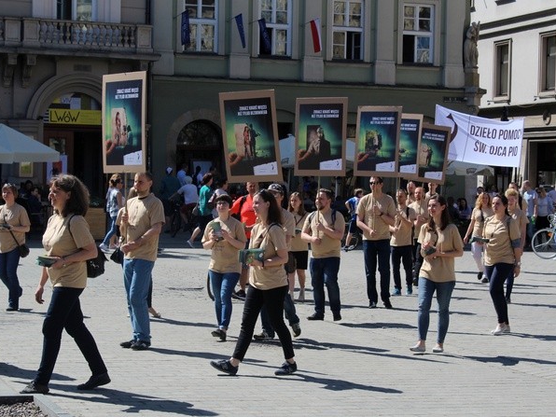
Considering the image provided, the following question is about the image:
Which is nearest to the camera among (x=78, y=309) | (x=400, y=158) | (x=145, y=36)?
(x=78, y=309)

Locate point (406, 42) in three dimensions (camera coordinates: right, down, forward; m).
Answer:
(4.12, -5.33, 39.44)

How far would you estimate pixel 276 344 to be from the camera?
43.4 ft

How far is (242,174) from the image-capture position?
16.4 meters

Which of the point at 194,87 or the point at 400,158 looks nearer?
the point at 400,158

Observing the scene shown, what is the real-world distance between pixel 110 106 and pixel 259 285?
4.75m

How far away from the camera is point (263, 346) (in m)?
13.1

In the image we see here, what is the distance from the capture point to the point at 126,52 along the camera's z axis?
113 feet

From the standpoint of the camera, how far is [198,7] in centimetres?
3650

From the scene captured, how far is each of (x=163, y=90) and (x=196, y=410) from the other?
27.2 metres

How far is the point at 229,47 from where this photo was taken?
120 ft

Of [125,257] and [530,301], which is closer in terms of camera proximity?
[125,257]

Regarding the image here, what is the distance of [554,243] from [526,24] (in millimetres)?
21553

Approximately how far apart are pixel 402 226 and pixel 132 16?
1890 centimetres

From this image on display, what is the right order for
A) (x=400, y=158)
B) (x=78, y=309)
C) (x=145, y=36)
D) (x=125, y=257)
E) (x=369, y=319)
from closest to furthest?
(x=78, y=309), (x=125, y=257), (x=369, y=319), (x=400, y=158), (x=145, y=36)

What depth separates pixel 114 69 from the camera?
3484 centimetres

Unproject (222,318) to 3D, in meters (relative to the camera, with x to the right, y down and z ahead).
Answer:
(-0.60, 1.19, 13.31)

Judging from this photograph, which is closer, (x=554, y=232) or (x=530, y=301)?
(x=530, y=301)

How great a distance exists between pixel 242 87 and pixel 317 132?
65.3 feet

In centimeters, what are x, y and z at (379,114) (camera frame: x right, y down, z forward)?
(158, -147, 1920)

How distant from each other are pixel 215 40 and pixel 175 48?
4.21 ft

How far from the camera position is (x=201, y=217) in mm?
23436

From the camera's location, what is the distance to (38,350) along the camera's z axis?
39.6 feet
